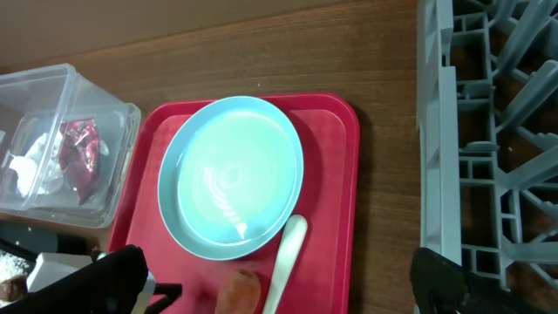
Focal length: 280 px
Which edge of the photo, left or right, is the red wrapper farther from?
right
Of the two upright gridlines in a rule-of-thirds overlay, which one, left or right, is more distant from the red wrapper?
right
